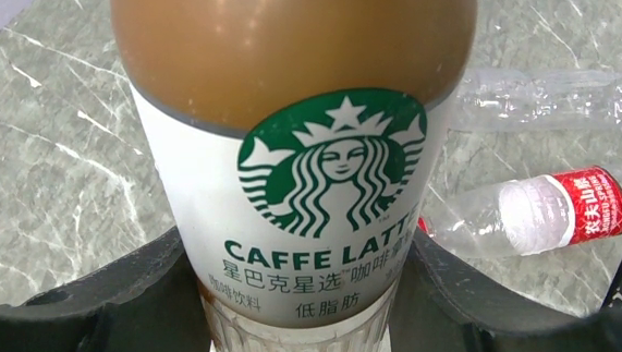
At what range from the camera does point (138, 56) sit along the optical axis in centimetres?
6.2

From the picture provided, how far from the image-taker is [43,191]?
0.485 m

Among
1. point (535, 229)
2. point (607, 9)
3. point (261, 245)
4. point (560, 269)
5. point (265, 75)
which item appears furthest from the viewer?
point (607, 9)

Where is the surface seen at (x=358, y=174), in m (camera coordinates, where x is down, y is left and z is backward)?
(0.000, -0.007, -0.068)

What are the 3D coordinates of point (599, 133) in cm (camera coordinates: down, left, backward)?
(-4.4, -29.8, -47.0)

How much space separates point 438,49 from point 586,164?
47.7cm

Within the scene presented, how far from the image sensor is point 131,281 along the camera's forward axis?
8.6cm

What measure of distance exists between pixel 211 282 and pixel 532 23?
542mm

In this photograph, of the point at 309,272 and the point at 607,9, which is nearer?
the point at 309,272

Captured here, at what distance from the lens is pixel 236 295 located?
0.093 m

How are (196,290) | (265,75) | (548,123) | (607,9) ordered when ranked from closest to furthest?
(265,75), (196,290), (548,123), (607,9)

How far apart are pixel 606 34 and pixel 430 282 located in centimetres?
55.4

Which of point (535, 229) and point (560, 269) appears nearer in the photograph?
point (535, 229)

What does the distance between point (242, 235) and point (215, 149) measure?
0.061 feet

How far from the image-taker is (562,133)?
474 millimetres

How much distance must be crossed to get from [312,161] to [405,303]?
0.058 metres

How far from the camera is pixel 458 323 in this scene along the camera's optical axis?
0.068 metres

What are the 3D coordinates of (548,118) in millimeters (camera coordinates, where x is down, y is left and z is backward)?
(-58, -240, -464)

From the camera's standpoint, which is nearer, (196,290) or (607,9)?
(196,290)

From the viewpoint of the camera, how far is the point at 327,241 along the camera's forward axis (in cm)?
7.7

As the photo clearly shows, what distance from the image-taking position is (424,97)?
0.063m

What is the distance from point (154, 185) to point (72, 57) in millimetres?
196

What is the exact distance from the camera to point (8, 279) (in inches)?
17.93
